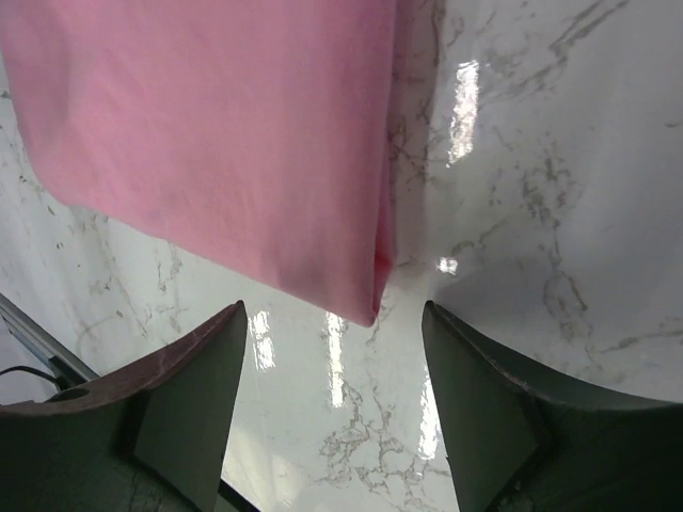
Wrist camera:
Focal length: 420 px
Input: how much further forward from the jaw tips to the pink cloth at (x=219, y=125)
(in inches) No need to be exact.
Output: Still 2 inches.
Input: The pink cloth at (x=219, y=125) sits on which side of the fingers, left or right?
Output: That's left.
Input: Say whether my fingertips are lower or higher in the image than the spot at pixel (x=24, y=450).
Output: In the image, the fingertips appear higher than the spot at pixel (x=24, y=450).
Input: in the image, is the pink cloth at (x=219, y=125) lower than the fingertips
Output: No.
